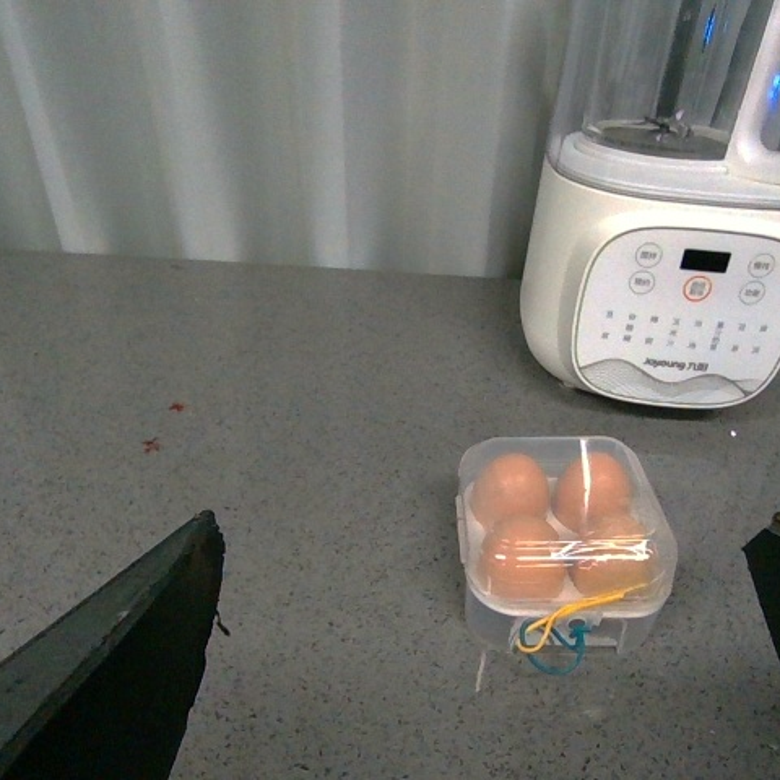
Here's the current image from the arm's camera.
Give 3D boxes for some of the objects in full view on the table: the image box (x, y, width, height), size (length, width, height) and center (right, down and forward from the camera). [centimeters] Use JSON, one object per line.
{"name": "clear plastic egg container", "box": [457, 437, 221, 215], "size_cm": [9.8, 9.3, 6.5], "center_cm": [8.1, 7.6, 33.0]}

